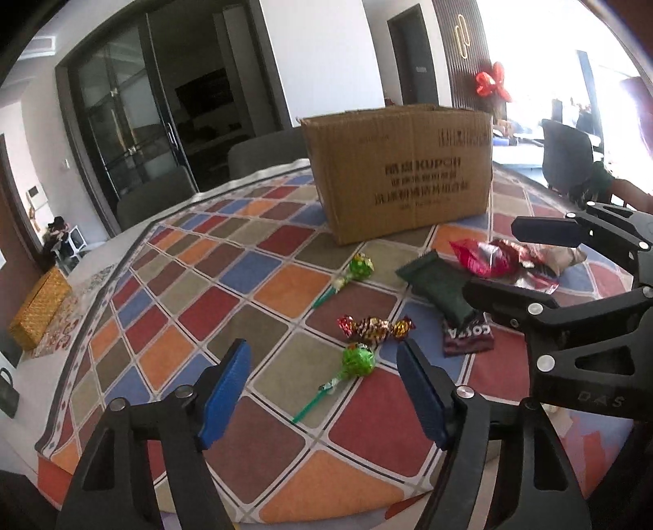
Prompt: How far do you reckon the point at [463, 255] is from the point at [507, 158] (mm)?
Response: about 2745 millimeters

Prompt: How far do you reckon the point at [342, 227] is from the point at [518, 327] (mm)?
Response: about 229 millimeters

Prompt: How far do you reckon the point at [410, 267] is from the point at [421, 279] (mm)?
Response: about 20 millimeters

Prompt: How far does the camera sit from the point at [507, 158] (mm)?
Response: about 1893 millimeters

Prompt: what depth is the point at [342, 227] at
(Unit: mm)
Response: about 288 millimeters

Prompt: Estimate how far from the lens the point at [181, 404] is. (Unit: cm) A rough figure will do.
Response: about 6 centimeters

